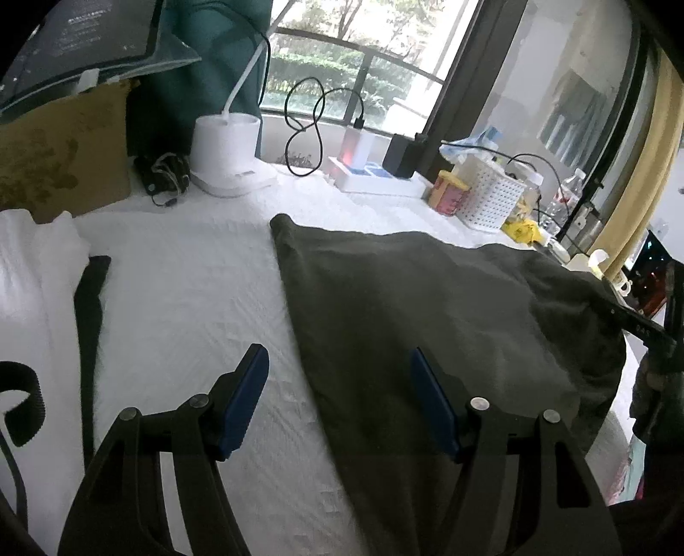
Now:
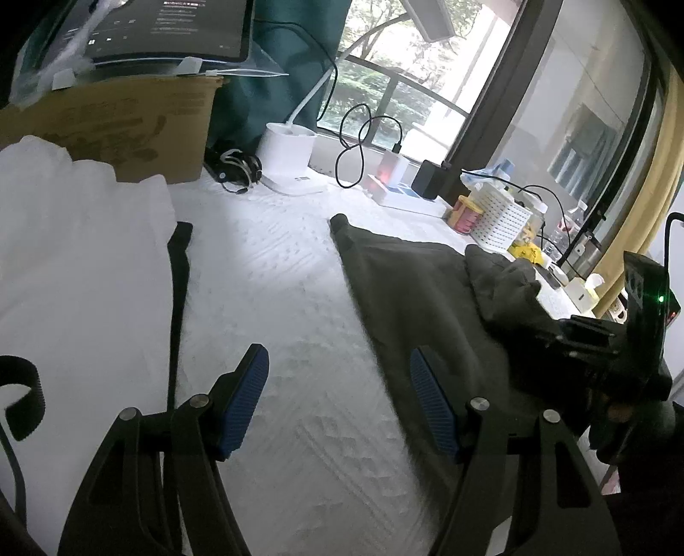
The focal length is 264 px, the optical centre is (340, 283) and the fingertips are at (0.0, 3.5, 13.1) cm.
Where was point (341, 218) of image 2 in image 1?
[281, 219]
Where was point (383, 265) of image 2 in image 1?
[337, 275]
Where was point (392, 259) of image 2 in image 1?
[349, 265]
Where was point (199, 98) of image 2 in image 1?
[107, 110]
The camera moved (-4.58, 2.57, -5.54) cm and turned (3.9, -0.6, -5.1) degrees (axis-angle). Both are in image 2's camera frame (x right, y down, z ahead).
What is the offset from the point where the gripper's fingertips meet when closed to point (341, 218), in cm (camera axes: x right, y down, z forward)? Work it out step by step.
In image 1: (281, 219)
Lens distortion: small
Corrected for the turn = (281, 219) rotated by (-3.9, 0.6, 5.1) degrees = (290, 233)
Shift in x = 290 - 341 = -51 px
Pixels from centre = 290 - 340 = -50 px
Depth = (focal length × move right - pixels from centre × move ahead) / shift = (264 × (-4.58) - (-50) × (-5.54)) / (-51) = (-1209.12 - 277) / (-51) = -1486.12 / (-51) = 29.1 cm
Right of the camera = (x - centre x) × depth / focal length = (341 - 340) × 29.1 / 264 = 0.1 cm
Down from the camera = (y - centre y) × depth / focal length = (218 - 283) × 29.1 / 264 = -7.2 cm
Offset = (right, down, depth) - fingertips = (0.1, -7.2, 29.1) - (0.0, 3.5, 13.1) = (0.1, -10.7, 16.0) cm
Between the fingers? no
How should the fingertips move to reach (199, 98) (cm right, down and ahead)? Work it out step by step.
In image 1: (107, 110)
Lens distortion: too large to triangulate
Depth ≈ 18.6 cm
Right of the camera ≈ -14.1 cm
Down from the camera ≈ -18.4 cm
Offset = (right, down, depth) - fingertips = (-14.1, -18.4, 18.6) - (0.0, 3.5, 13.1) = (-14.1, -21.9, 5.5) cm
Between the fingers? no
